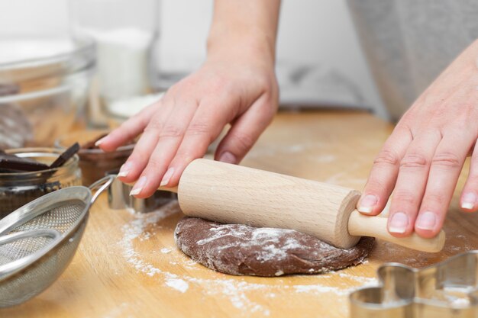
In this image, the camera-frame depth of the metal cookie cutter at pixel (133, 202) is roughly 79 cm.
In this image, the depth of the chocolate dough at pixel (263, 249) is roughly 65 cm.
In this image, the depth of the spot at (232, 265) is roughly 66 cm.
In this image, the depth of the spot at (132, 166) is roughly 75 cm.
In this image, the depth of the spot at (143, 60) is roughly 106 cm.
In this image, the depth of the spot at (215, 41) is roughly 86 cm.
